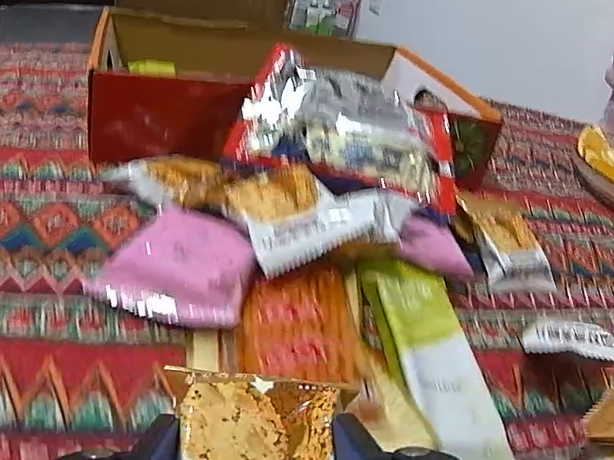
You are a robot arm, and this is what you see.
teleop here, will the pink packet @ (x=186, y=268) fit between the pads at 30 millimetres open? Answer yes or no. no
